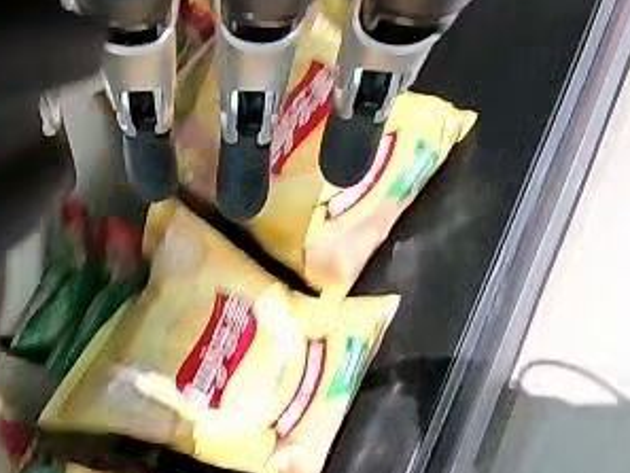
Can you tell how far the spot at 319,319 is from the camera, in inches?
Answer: 19.6 in
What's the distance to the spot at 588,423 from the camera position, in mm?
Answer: 637 mm
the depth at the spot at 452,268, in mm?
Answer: 559 mm
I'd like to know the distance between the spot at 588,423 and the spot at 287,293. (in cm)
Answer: 31.3 cm
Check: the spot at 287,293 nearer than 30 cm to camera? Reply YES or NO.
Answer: NO
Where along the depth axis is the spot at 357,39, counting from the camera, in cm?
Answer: 14.6 cm
